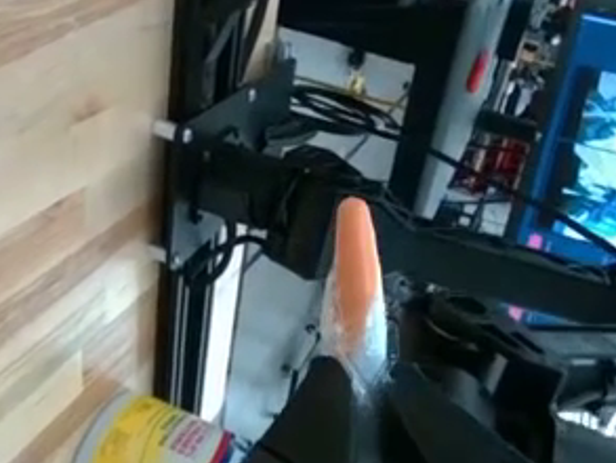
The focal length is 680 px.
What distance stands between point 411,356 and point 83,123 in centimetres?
23.7

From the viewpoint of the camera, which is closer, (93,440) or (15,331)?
(15,331)

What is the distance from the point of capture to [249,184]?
51.6 centimetres

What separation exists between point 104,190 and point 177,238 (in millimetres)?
99

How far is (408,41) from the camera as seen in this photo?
35.61 inches

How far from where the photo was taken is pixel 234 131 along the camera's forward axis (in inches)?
21.69

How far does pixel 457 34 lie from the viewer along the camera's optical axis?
87.9 cm

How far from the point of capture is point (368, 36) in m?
0.92

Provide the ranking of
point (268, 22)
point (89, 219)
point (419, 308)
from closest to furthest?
point (419, 308) → point (89, 219) → point (268, 22)

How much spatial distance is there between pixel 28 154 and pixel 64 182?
0.132ft

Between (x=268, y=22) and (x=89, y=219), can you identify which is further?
(x=268, y=22)

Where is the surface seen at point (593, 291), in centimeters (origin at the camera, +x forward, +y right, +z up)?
(48.2, 20.2, -4.3)

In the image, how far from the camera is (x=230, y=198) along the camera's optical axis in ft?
1.71

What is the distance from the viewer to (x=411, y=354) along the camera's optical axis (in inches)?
12.67

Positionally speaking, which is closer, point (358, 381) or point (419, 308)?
point (358, 381)

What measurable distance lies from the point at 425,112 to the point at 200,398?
0.50 m

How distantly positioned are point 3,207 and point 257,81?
0.27 meters

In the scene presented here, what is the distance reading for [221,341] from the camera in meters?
0.73

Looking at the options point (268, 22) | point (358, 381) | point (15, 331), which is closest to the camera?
point (358, 381)

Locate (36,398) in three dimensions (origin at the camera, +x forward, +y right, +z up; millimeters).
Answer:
(453, -184, -114)

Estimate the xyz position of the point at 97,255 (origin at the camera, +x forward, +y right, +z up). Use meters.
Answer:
(0.471, -0.146, -0.017)

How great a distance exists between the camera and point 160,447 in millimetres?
530

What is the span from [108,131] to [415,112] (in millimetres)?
590
